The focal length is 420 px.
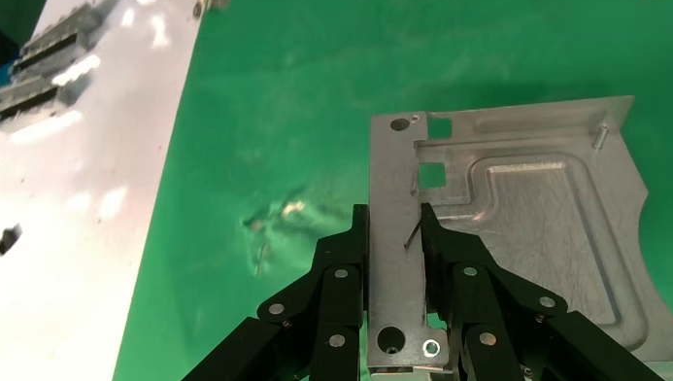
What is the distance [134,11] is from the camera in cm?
61.5

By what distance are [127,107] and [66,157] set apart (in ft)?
0.333

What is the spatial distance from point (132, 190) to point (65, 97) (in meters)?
0.205

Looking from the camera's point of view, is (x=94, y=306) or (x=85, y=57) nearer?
(x=94, y=306)

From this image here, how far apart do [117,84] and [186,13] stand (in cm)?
12.8

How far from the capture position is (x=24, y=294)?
48.9 cm

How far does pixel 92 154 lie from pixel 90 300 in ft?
0.607

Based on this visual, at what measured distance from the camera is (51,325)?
17.95 inches

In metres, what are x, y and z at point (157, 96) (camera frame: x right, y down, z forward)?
(-0.214, -0.112, 0.526)

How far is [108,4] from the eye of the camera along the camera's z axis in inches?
25.56

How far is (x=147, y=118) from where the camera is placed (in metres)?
0.519

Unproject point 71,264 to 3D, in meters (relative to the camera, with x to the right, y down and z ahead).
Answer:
(-0.291, 0.082, 0.478)

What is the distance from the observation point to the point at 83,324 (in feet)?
1.443

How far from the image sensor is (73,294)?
45.9 cm

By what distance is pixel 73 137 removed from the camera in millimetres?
559

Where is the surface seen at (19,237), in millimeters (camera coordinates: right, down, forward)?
(-380, 57, 528)

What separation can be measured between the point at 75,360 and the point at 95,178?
0.670 feet

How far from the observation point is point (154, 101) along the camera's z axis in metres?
0.525

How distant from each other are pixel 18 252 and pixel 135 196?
0.173 meters
